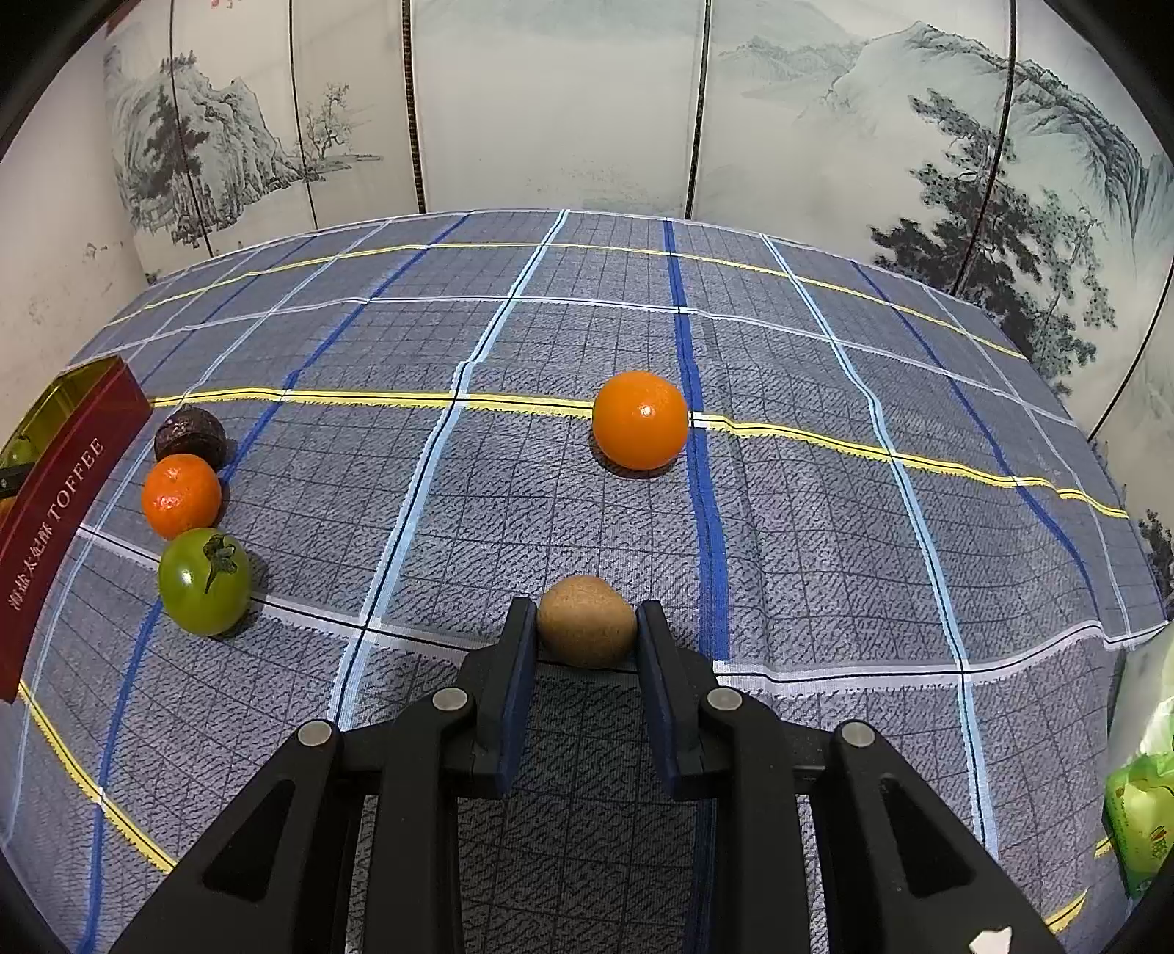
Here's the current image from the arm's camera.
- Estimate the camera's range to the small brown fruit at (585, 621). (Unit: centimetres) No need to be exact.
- 11 centimetres
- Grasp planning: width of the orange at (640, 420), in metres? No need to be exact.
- 0.03 metres
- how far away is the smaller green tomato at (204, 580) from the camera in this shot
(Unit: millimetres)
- 100 millimetres
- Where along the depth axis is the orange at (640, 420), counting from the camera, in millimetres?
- 147 millimetres
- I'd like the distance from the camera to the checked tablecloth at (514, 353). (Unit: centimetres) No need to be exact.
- 22 centimetres
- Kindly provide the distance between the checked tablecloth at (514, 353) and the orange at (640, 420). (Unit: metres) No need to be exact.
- 0.10 metres
